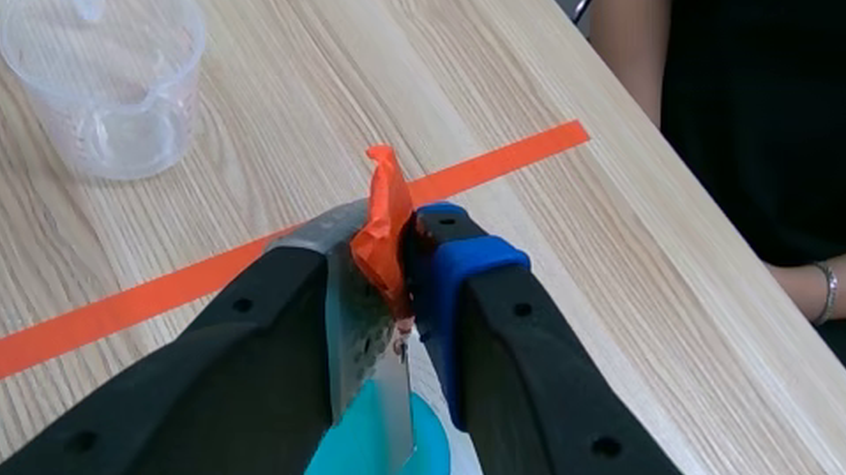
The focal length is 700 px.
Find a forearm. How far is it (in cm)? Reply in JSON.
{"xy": [629, 30], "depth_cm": 69.6}
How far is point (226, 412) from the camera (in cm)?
7.8
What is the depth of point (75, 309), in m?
0.35
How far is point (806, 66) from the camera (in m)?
0.62
